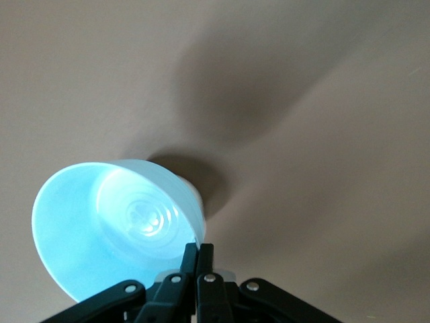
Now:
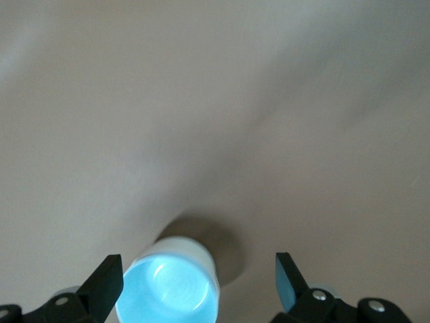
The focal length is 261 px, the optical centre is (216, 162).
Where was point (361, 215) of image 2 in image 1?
[340, 128]
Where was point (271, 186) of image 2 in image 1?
[241, 108]
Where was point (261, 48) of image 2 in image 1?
out of view
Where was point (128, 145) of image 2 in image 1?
[84, 82]
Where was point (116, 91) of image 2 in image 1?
[54, 21]
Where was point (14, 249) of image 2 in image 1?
[7, 203]
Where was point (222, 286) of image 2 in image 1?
[207, 219]
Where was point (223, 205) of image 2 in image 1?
[194, 135]
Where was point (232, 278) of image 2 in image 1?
[216, 207]
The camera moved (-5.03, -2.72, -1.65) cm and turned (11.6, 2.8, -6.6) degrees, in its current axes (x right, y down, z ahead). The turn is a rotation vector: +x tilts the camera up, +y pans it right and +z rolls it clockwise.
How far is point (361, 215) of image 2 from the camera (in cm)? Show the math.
Same point in image 1: (340, 128)
Lens distortion: small
Without the rotation = (340, 128) rotated by (-11.6, -2.8, 6.6) degrees = (325, 195)
Shift in x = 325 - 361 = -36 px
Pixels from centre = 325 - 216 = 109 px
Depth = (focal length × move right - pixels from centre × move ahead) / shift = (261 × (-5.03) - 109 × (-1.65)) / (-36) = (-1312.83 - (-179.85)) / (-36) = -1132.98 / (-36) = 31.5 cm
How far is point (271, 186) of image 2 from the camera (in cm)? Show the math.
Same point in image 1: (241, 108)
Lens distortion: small
Without the rotation = (241, 108) rotated by (-11.6, -2.8, 6.6) degrees = (231, 164)
Shift in x = 231 - 271 = -40 px
Pixels from centre = 231 - 216 = 15 px
Depth = (focal length × move right - pixels from centre × move ahead) / shift = (261 × (-5.03) - 15 × (-1.65)) / (-40) = (-1312.83 - (-24.75)) / (-40) = -1288.08 / (-40) = 32.2 cm
